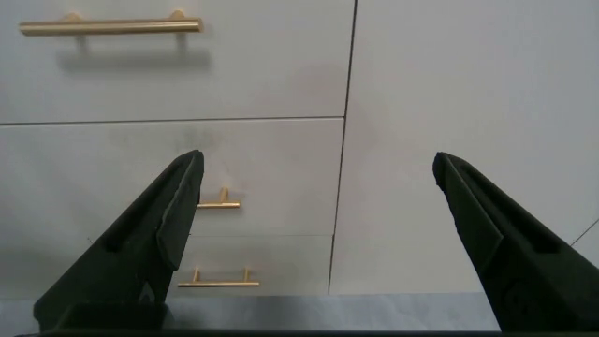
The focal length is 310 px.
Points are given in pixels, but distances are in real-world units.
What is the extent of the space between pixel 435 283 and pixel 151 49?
692mm

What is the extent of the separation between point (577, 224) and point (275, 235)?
522 millimetres

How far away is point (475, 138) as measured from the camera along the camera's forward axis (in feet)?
1.290

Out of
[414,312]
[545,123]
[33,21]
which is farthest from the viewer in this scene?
[414,312]

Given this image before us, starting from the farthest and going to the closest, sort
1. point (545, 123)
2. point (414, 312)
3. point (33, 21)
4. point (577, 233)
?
point (414, 312), point (577, 233), point (545, 123), point (33, 21)

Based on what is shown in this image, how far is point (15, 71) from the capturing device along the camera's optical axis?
12.01 inches

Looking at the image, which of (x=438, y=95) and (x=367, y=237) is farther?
(x=367, y=237)

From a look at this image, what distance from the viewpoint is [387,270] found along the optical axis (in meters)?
0.633

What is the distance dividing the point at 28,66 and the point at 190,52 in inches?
6.36

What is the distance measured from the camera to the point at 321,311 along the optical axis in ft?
2.424

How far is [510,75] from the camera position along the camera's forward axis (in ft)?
1.086

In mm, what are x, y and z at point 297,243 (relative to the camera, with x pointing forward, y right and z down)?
(559, -2, 141)

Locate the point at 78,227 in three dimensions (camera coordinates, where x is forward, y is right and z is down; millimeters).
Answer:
(506, -365, 101)

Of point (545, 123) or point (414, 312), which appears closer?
point (545, 123)

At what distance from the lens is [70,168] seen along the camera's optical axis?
40.4 centimetres

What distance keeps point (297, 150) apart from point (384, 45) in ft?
0.531

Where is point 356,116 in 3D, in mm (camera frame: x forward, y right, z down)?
(364, 68, -59)

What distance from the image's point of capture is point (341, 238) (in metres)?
0.551

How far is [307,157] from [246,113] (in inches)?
4.03

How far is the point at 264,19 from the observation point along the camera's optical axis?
28.1cm

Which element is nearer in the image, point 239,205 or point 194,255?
point 239,205

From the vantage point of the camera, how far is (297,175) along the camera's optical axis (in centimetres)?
43.2

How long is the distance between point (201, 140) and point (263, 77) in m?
0.118
